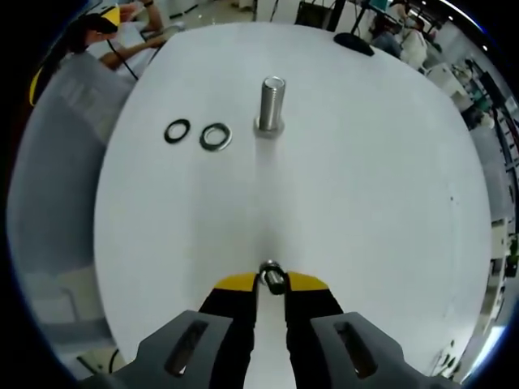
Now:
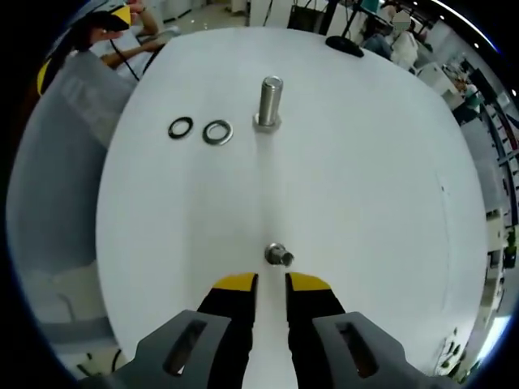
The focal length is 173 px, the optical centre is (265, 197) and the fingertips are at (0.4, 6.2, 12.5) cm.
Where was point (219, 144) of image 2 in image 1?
[217, 150]
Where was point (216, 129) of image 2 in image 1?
[214, 133]
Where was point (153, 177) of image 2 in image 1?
[150, 183]
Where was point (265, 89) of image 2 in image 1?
[266, 91]
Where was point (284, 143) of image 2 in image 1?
[287, 148]
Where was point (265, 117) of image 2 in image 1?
[267, 121]
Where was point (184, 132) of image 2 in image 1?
[181, 136]
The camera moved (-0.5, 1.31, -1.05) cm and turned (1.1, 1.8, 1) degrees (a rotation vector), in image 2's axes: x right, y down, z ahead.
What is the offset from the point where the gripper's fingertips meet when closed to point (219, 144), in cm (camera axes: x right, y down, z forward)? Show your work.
Match in image 1: (217, 150)
Lens distortion: small
With the camera's turn undone = (217, 150) rotated by (-1.1, -1.8, -1) degrees = (211, 154)
Disparity in y = 154 - 144 = 10 px
Pixels from centre = 154 - 197 = -43 px
Depth = (focal length · move down - pixels from centre · move ahead) / disparity = (173 · 1.31 - (-43) · (-1.05)) / 10 = (226.63 - 45.15) / 10 = 181.48 / 10 = 18.1 cm
Right of the camera ≈ -5.1 cm
Down from the camera ≈ -5.9 cm
From the fingertips = (right, down, depth) - fingertips = (-5.1, -5.9, 18.1) - (0.4, 6.2, 12.5) = (-5.5, -12.1, 5.6) cm
Would the fingertips close on that exact spot? no
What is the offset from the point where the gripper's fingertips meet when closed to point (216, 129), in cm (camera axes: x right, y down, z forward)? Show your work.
Match in image 1: (214, 133)
Lens distortion: small
With the camera's turn undone = (214, 133) rotated by (-1.1, -1.8, -1) degrees = (207, 137)
Disparity in x = 207 - 216 = -9 px, too small to triangulate
Depth by eye ≈ 18.4 cm
Right of the camera ≈ -5.7 cm
Down from the camera ≈ -8.0 cm
From the fingertips = (right, down, depth) - fingertips = (-5.7, -8.0, 18.4) - (0.4, 6.2, 12.5) = (-6.1, -14.2, 5.9) cm
Would the fingertips close on that exact spot? no
